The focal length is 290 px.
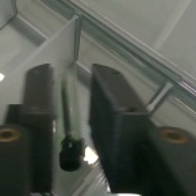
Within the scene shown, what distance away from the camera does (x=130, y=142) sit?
7.7 centimetres

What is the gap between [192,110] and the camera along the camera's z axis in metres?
0.16

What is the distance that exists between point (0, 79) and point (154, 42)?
3.56 inches

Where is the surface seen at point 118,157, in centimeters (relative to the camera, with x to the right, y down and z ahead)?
(0.5, 1.5, 7.8)

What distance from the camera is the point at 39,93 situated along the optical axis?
0.08m

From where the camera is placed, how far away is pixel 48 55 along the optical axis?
12.8 centimetres

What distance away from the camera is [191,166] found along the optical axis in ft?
0.21

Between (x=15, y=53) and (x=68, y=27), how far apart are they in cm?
5.1

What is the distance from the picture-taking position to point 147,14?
0.601 ft

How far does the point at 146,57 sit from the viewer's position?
156mm

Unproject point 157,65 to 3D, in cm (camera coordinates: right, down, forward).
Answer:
(3.0, -1.7, 16.0)

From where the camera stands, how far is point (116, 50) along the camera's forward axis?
6.60 inches

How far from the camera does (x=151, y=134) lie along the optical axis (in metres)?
0.07

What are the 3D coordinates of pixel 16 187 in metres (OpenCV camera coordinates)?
(-0.015, 0.016, 0.053)
